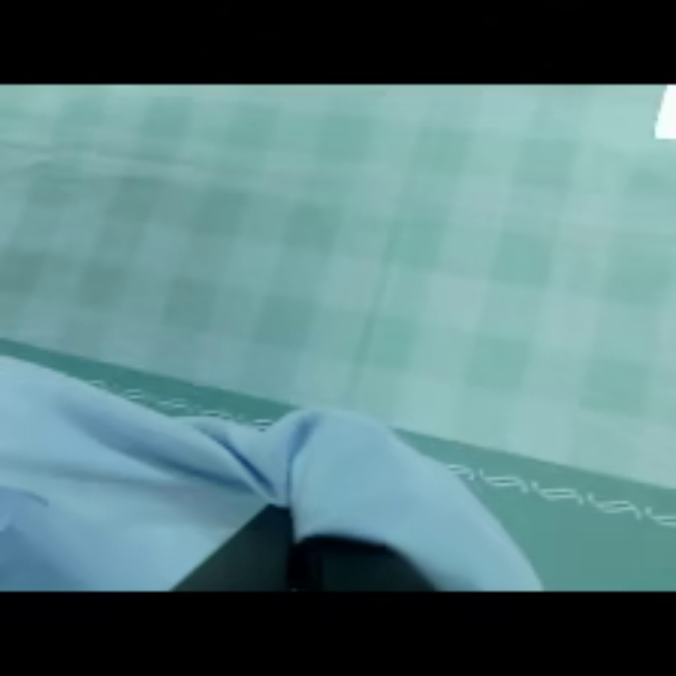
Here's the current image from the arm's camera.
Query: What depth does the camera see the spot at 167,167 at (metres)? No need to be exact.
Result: I'd say 0.58 m.
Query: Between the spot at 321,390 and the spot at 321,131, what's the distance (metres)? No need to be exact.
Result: Best guess: 0.22 m.
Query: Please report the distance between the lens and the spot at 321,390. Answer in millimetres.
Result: Around 512 mm.
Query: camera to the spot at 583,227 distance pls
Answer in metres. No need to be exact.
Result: I'd say 0.50 m.
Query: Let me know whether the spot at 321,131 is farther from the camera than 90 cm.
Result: no
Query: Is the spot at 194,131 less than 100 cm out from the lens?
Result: yes
